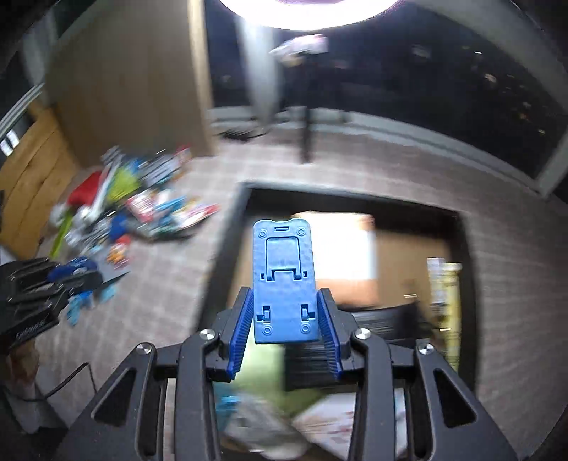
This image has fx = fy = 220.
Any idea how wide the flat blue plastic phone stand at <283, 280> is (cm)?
about 3.7 centimeters
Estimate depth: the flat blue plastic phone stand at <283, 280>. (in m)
about 0.127 meters
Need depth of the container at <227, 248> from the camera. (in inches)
about 9.3 inches
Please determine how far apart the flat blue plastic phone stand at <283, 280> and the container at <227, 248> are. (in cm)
about 12.7 centimeters
